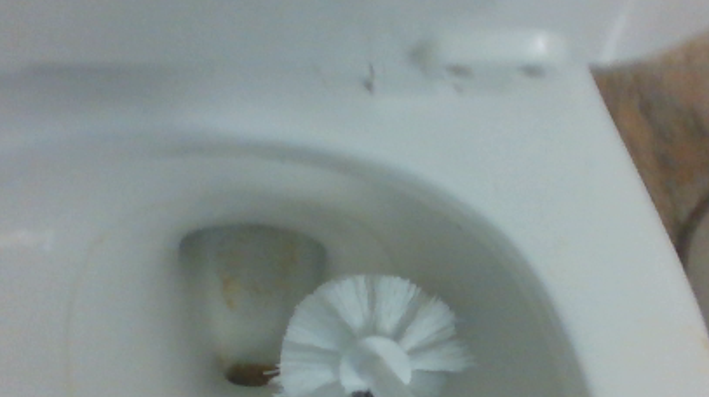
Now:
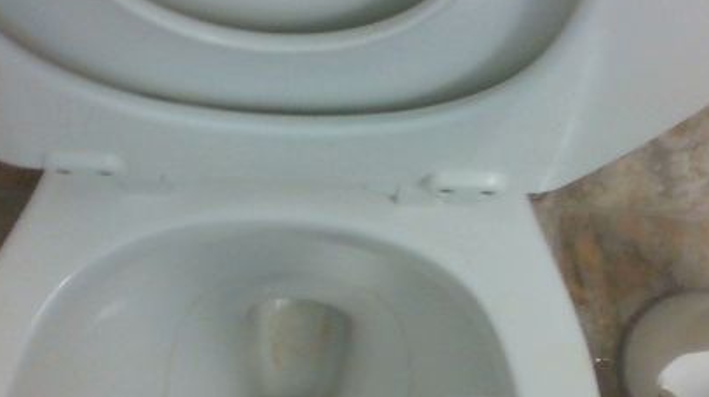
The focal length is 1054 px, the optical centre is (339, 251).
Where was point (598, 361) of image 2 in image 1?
hidden
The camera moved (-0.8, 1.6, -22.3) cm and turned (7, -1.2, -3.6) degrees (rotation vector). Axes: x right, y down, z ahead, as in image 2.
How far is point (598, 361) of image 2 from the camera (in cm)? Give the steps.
In image 1: hidden, so can't triangulate
Depth ≈ 90.9 cm
